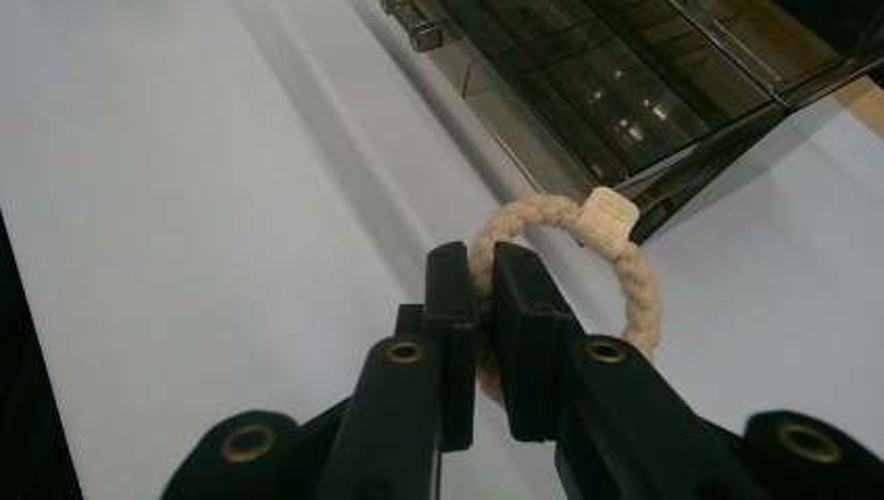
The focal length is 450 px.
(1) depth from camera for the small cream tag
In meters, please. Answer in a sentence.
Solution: From where the picture was taken, the small cream tag is about 0.092 m away.
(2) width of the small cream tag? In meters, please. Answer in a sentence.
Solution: Measured across, the small cream tag comes to 0.011 m.
